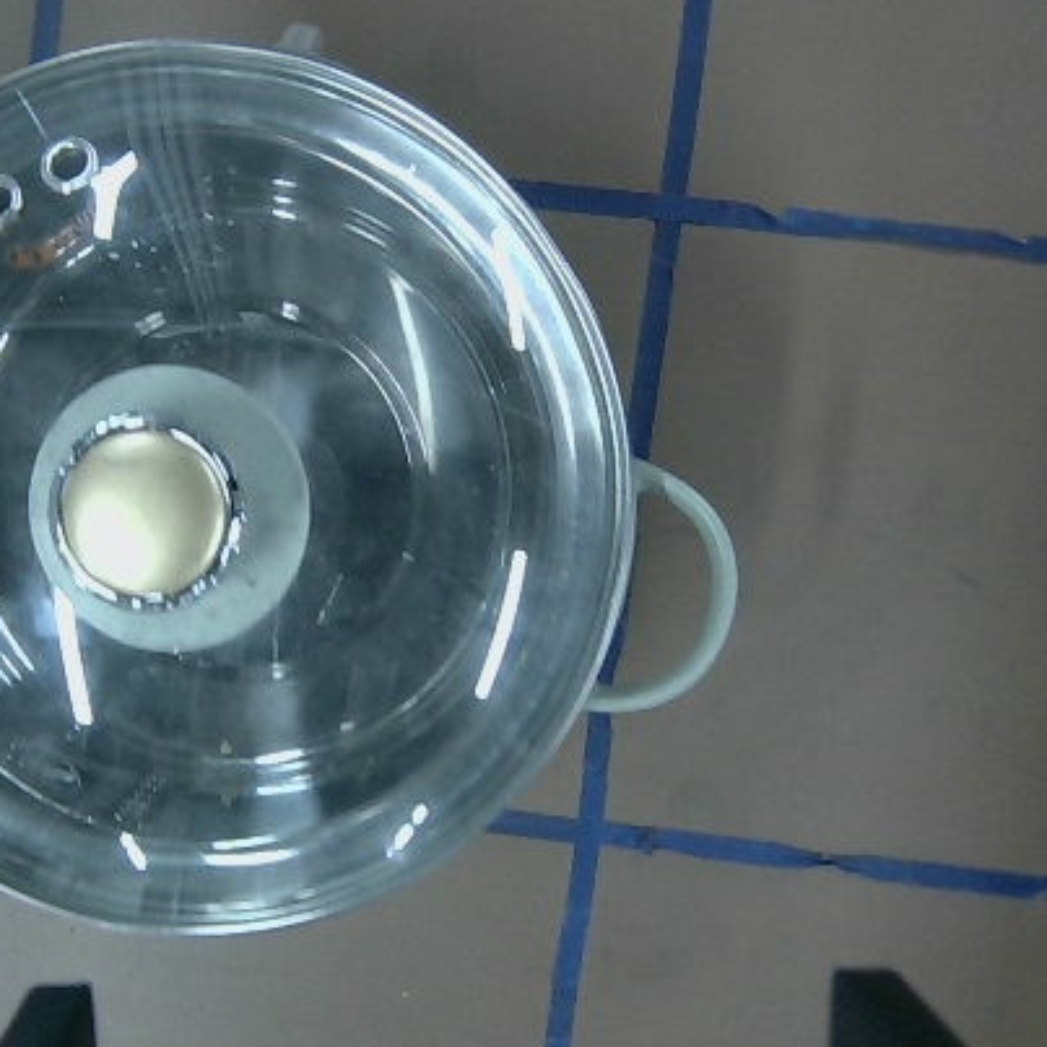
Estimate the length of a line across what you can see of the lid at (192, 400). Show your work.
Physical size ≈ 24.2 cm
Opposite edges: (192, 45), (192, 928)
Size in pixels = 928 - 45 = 883 px
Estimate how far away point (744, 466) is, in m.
0.459
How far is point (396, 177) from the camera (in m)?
0.336
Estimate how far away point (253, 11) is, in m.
0.454
